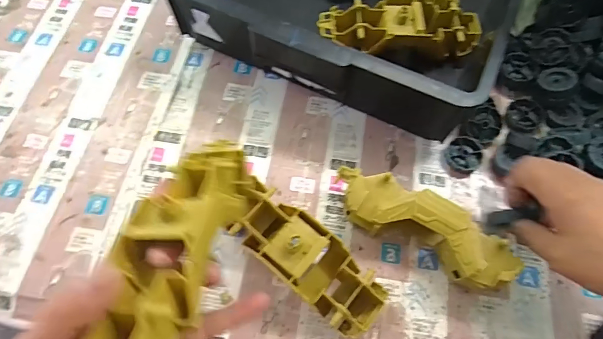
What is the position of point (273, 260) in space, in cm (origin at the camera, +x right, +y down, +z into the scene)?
(-2.3, 7.6, 33.6)

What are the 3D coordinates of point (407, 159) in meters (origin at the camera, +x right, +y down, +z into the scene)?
(0.115, -0.011, 0.424)

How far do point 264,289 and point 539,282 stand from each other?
0.261m

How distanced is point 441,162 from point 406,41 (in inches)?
5.40

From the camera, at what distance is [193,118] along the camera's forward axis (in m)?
0.439

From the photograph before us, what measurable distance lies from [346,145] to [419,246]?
13.0 centimetres

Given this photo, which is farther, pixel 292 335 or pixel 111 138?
pixel 111 138

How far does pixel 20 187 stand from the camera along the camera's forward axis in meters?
0.416

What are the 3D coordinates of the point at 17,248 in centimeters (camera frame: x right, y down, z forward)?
(-27.3, 7.5, 38.9)

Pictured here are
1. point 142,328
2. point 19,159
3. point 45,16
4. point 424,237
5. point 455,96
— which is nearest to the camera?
point 142,328

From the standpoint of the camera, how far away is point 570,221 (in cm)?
29.1

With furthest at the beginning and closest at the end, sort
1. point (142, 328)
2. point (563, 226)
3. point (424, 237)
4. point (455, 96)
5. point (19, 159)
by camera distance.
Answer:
point (19, 159), point (424, 237), point (455, 96), point (563, 226), point (142, 328)

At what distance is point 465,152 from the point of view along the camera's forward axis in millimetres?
418

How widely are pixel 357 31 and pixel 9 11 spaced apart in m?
0.455

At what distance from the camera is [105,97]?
457 millimetres

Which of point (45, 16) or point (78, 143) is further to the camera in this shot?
point (45, 16)

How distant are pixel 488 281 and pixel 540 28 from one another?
304 mm

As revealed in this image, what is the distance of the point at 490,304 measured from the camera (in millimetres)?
361

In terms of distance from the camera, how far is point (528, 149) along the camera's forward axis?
0.388 m

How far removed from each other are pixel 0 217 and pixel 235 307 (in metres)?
0.291

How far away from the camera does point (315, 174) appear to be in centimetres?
41.7

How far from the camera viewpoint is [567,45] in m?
0.427

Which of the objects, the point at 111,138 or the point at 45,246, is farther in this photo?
the point at 111,138
